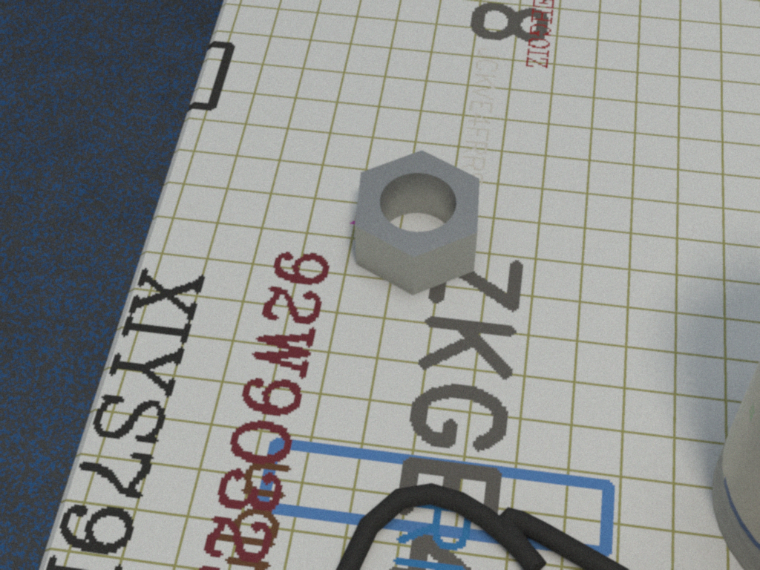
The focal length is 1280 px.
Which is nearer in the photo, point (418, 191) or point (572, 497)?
point (572, 497)

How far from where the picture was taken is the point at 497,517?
1.179 feet

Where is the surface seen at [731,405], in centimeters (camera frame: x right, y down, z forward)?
(10.6, 3.6, 38.7)

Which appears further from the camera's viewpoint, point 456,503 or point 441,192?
point 441,192

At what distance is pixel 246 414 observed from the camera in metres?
0.386

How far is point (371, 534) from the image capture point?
35.7cm

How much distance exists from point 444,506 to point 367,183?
0.360 ft

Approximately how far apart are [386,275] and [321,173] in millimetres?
52

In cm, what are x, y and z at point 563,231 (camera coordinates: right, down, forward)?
(6.1, -1.8, 42.7)

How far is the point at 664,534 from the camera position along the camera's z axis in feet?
1.190

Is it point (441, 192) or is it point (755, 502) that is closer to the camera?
point (755, 502)

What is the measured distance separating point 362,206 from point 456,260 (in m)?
0.035

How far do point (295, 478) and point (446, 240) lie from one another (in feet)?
0.286

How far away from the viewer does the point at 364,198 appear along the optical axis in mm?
410

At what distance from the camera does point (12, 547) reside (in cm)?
128.3

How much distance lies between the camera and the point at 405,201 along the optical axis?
0.427 metres

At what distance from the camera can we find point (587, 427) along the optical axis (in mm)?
383
